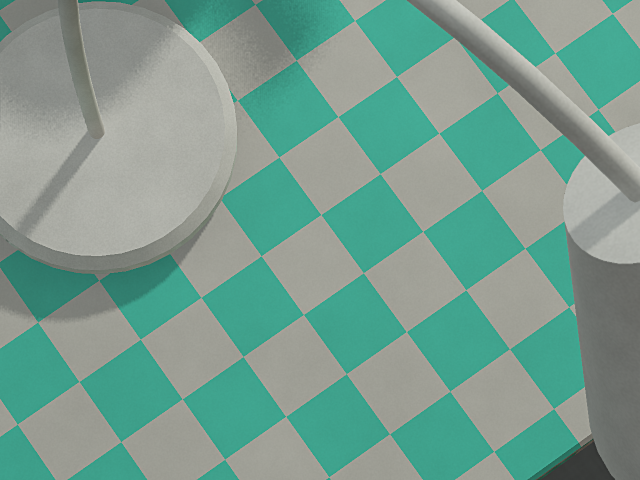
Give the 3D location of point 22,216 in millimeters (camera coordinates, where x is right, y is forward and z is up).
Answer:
(-126, 991, 10)

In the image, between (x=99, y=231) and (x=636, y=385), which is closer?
(x=636, y=385)

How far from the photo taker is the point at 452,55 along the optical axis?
1.026 meters

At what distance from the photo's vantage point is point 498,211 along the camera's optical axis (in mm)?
1010

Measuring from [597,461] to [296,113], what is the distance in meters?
0.733

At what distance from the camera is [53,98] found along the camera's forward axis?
39.48 inches

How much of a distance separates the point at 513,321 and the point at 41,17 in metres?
0.242

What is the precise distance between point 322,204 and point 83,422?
138 mm

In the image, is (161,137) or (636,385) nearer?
(636,385)

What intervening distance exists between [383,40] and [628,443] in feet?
1.481

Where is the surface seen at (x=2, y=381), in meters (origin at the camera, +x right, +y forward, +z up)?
(-0.134, 0.994, -0.060)

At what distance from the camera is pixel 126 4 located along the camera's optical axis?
101.7 centimetres

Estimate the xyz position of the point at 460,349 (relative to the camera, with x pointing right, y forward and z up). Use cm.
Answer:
(6.0, 99.7, -4.7)

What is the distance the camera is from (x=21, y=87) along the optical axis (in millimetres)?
1004

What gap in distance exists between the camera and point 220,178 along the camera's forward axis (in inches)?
39.26

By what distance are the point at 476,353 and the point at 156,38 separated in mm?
193

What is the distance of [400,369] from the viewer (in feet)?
3.264

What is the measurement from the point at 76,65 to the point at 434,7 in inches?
14.56

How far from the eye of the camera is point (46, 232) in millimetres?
990

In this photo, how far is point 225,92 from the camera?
1006mm

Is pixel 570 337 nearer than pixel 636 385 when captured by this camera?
No
